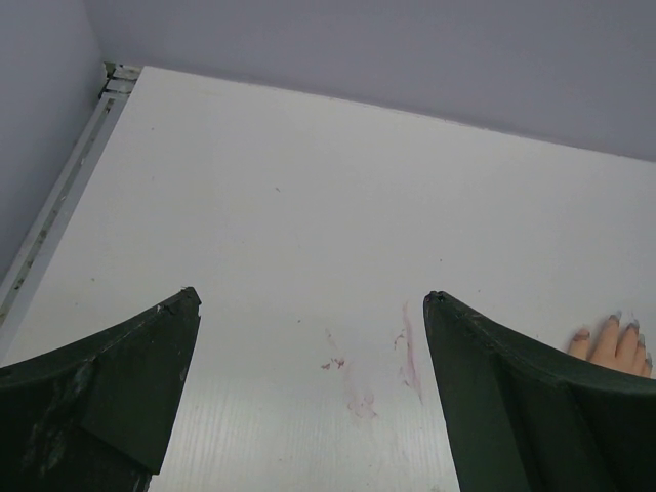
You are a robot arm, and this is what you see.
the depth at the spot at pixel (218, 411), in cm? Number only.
37.3
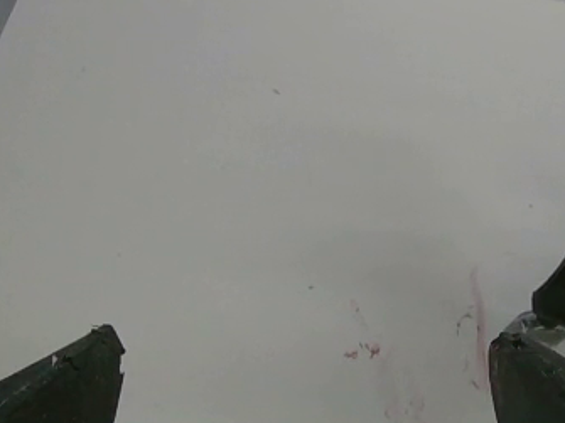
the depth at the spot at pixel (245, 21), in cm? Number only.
60.2
